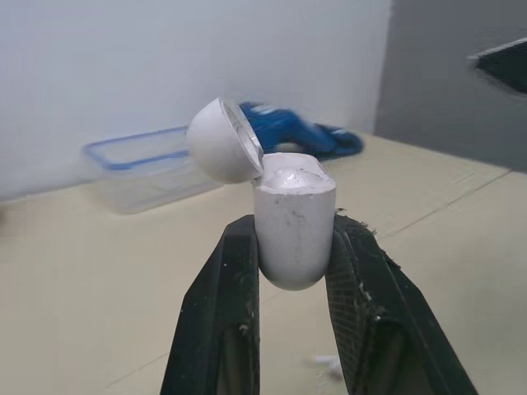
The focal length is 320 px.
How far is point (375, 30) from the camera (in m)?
0.86
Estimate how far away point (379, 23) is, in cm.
85.5
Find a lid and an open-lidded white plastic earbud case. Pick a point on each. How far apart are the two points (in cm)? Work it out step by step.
Lid: at (226, 150), depth: about 7.5 cm
Open-lidded white plastic earbud case: at (293, 188), depth: about 7.7 cm
Gap in the image plane: about 1.8 cm
Depth gap = 7.7 - 7.5 = 0.2 cm
Distance = sqrt(gap in the image plane^2 + depth gap^2) = sqrt(1.8^2 + 0.2^2) = 1.8 cm
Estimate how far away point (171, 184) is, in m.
0.48
